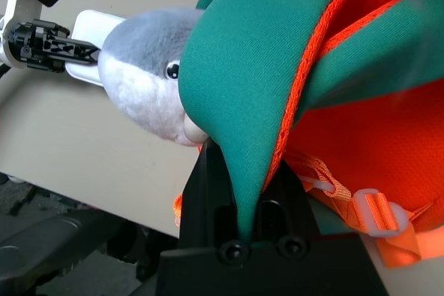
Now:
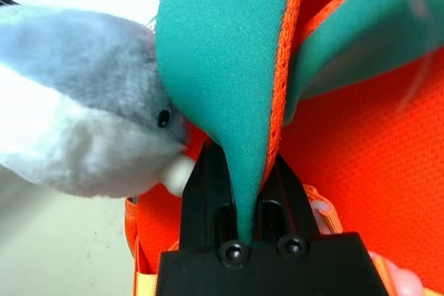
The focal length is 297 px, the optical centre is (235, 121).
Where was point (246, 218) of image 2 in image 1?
moved
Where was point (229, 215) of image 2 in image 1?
on the gripper
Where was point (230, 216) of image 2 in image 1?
on the gripper
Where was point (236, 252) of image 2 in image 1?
on the gripper
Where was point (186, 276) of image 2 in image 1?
on the gripper
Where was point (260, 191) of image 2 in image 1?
on the gripper
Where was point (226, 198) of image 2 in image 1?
on the gripper
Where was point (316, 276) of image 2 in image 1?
on the gripper
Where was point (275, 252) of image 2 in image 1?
on the gripper
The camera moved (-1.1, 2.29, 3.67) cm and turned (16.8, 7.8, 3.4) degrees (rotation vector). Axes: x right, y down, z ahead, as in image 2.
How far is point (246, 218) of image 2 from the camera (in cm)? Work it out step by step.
In image 1: it moved, so can't triangulate
Depth by eye ≈ 8.9 cm
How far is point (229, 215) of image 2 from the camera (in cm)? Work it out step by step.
In image 1: it moves with the camera, so can't triangulate
Depth by eye ≈ 8.8 cm
